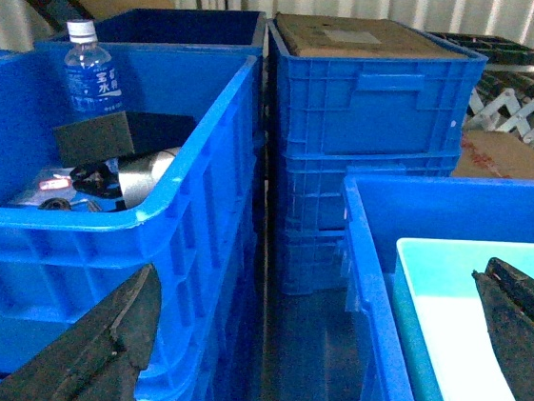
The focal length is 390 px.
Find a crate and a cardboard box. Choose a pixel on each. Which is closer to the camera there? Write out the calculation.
Crate: at (337, 106), depth ~ 60.1 cm
Cardboard box: at (326, 30), depth ~ 76.5 cm
Compare the depths: 60.1 < 76.5
Closer: crate
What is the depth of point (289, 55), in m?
0.561
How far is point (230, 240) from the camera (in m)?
0.440
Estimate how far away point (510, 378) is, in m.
0.089
